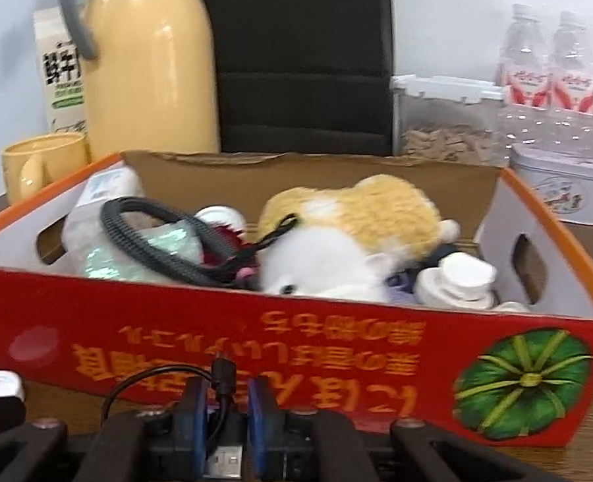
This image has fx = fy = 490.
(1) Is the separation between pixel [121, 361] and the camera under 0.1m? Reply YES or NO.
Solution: NO
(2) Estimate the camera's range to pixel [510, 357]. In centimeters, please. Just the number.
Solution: 17.2
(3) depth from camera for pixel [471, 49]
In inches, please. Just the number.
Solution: 21.9
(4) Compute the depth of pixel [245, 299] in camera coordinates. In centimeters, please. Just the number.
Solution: 17.8
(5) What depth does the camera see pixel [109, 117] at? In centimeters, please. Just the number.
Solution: 43.8
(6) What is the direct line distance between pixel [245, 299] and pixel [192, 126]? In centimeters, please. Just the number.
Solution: 32.7
